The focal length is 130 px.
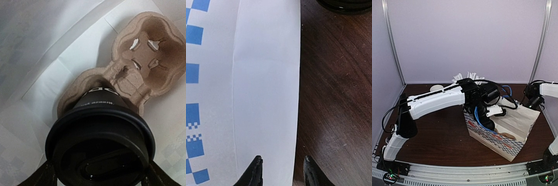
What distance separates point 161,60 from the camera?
0.599 ft

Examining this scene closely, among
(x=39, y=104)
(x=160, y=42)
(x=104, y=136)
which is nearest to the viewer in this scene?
(x=104, y=136)

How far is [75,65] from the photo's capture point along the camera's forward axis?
202 mm

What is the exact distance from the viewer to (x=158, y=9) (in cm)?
17.8

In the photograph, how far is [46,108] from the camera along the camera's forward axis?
0.21 meters

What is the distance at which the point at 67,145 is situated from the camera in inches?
2.76

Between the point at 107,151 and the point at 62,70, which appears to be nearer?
the point at 107,151

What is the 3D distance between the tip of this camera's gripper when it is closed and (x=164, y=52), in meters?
0.18

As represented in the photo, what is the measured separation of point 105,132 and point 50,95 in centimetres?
16.1

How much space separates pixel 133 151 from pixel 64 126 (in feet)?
0.15

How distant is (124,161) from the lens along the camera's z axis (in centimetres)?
7.4

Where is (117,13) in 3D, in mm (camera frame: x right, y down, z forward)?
(39, -131, 186)

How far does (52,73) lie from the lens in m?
0.20

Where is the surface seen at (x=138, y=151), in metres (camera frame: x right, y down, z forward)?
(0.026, 0.033, 0.066)

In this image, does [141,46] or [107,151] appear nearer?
[107,151]

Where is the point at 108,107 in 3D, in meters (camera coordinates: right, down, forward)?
(0.010, 0.009, 0.081)

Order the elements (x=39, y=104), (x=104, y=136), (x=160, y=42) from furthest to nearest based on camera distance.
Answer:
(x=39, y=104)
(x=160, y=42)
(x=104, y=136)

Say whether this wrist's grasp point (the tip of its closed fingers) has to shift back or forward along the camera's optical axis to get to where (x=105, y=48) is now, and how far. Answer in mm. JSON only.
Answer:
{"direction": "forward", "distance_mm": 106}

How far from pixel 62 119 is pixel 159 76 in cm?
15.9

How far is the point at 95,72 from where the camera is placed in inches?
6.19

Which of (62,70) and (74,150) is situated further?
(62,70)

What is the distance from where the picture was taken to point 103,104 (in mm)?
82

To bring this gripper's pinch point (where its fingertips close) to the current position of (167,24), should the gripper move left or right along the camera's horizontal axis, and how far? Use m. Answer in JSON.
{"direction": "right", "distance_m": 0.096}

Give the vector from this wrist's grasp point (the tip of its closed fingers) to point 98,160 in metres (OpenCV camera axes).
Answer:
(-0.002, -0.014, -0.017)

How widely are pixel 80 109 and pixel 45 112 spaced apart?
0.503 ft

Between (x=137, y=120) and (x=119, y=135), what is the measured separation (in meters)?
0.02

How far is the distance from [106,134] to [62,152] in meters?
0.03
